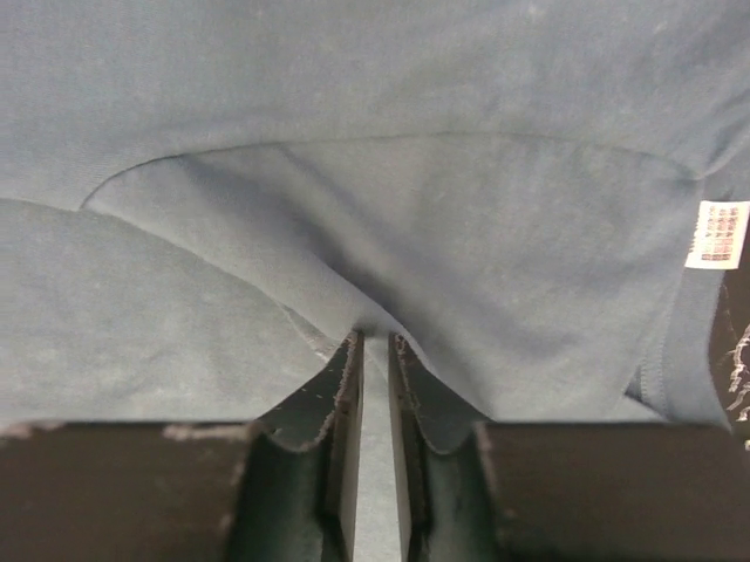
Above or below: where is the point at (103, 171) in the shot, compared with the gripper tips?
above

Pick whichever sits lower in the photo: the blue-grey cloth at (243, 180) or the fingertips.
the fingertips

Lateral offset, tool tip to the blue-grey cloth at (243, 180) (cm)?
left 4.4

